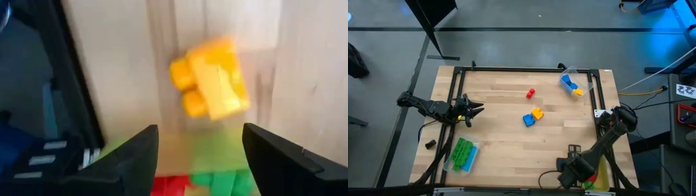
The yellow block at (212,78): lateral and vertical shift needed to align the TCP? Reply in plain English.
0.014 meters to the right and 0.012 meters up in the gripper's own frame.
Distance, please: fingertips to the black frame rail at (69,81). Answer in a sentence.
That's about 0.154 meters.
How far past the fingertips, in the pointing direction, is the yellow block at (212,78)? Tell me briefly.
Around 0.072 meters forward.
